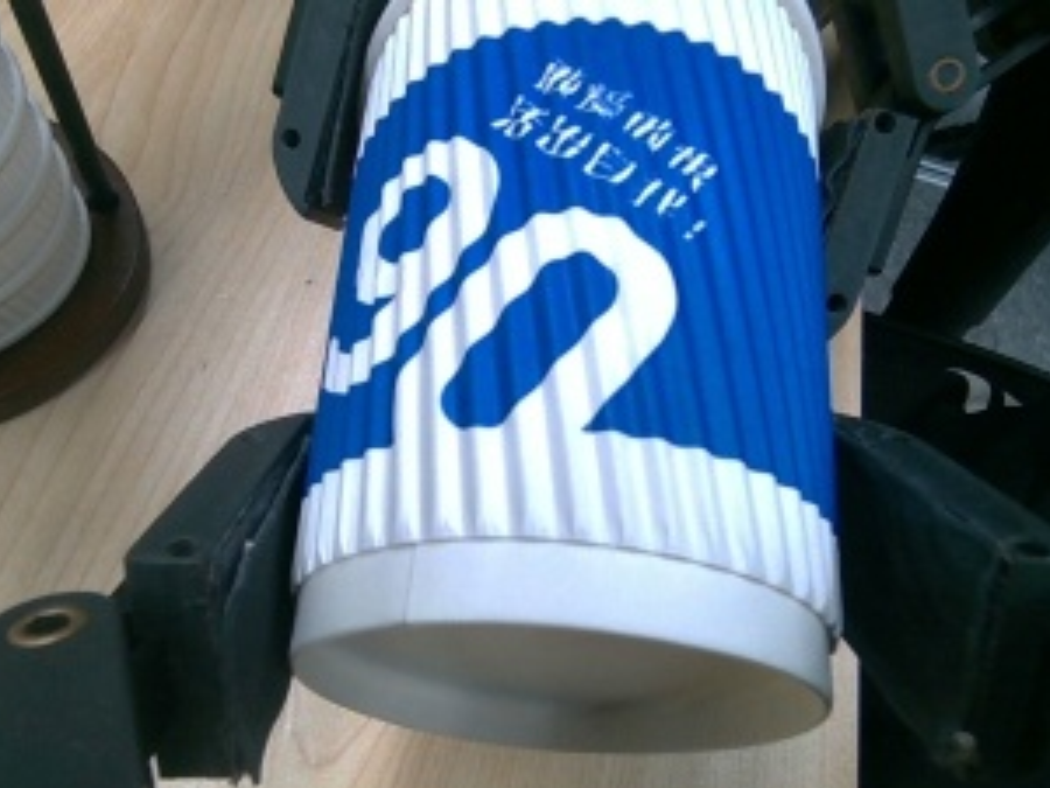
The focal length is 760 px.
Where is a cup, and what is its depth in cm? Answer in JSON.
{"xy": [565, 351], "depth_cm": 6.3}
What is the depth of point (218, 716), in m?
0.067
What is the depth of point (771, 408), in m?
0.066
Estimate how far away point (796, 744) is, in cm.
18.5
